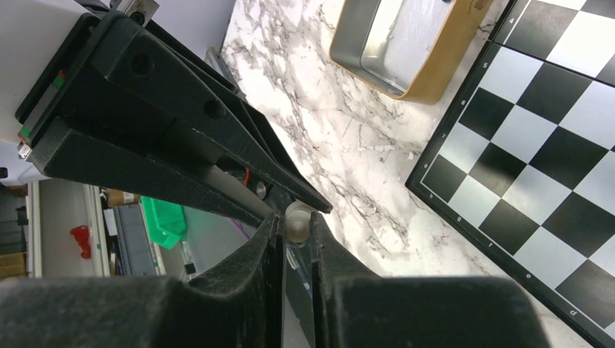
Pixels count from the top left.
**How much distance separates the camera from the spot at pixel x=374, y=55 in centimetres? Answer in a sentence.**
The z-distance from the camera to the spot at pixel x=374, y=55 is 35.2 cm.

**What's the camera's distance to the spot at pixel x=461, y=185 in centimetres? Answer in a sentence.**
Looking through the camera, the spot at pixel x=461, y=185 is about 26.9 cm away.

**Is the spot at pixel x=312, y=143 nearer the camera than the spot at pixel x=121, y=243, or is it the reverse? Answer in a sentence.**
Of the spot at pixel x=312, y=143 and the spot at pixel x=121, y=243, the lower depth value goes to the spot at pixel x=312, y=143.

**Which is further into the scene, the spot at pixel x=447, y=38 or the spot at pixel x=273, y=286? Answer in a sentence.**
Between the spot at pixel x=447, y=38 and the spot at pixel x=273, y=286, the object deeper in the scene is the spot at pixel x=447, y=38.

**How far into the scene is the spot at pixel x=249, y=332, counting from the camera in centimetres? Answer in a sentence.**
Measured from the camera, the spot at pixel x=249, y=332 is 5.7 cm away.

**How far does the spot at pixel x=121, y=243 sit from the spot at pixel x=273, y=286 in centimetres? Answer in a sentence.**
A straight line from the spot at pixel x=273, y=286 to the spot at pixel x=121, y=243 would be 250.1 cm long.

